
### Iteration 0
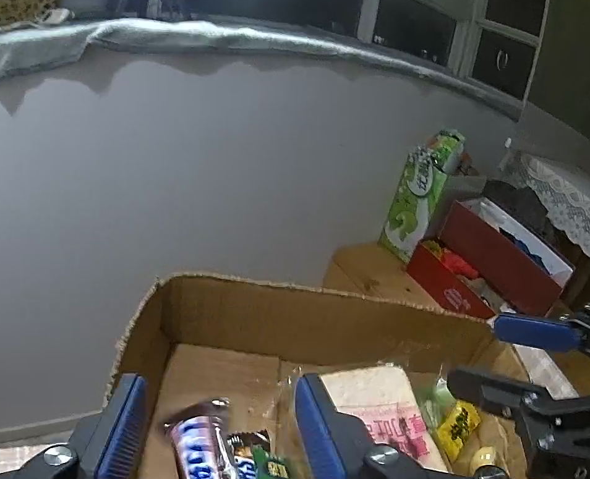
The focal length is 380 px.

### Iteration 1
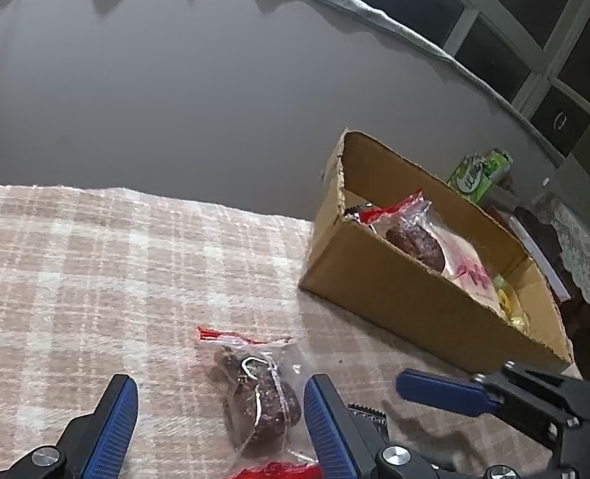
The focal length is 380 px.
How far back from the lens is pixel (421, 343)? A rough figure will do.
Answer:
10 in.
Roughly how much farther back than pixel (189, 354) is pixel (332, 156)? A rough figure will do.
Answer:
5 in.
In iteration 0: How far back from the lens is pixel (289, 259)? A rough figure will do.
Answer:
31 in.
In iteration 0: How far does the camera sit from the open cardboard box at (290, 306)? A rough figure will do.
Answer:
10 in.
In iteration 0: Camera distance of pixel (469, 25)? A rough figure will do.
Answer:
66 in.
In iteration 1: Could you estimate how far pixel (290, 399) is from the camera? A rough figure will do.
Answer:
6 in.
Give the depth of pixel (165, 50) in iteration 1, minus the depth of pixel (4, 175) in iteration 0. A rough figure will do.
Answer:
5 in.
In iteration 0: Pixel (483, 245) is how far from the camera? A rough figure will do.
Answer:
29 in.
